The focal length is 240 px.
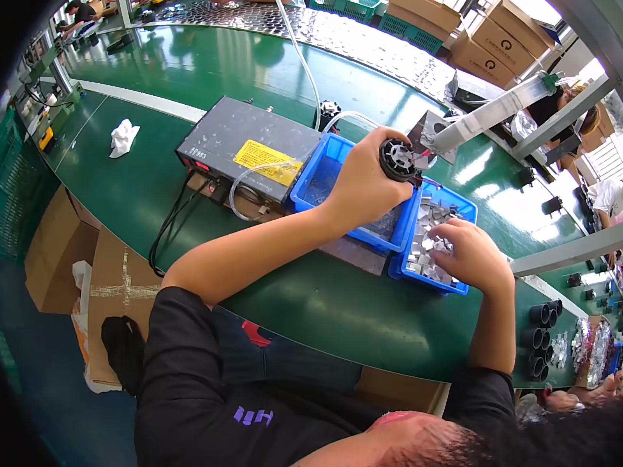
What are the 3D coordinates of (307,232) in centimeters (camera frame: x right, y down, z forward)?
(-0.5, -0.1, 28.1)

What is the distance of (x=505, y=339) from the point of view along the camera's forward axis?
25.9 cm

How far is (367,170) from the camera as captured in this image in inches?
10.20

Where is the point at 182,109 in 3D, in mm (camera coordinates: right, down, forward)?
(-313, -284, 448)

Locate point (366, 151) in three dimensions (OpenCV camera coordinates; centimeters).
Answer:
(6.2, -9.6, 26.1)

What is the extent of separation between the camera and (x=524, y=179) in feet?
1.755

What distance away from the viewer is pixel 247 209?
40.3 centimetres

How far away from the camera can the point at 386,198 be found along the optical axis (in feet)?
0.842

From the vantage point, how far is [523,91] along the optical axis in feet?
0.450

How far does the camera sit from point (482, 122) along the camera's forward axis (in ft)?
0.611

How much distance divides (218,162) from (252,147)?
6.0 centimetres

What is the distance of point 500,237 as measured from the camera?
18.75 inches

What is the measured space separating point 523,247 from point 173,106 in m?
0.998

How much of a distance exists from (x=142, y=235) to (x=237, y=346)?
329 mm

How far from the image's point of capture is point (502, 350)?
10.34 inches
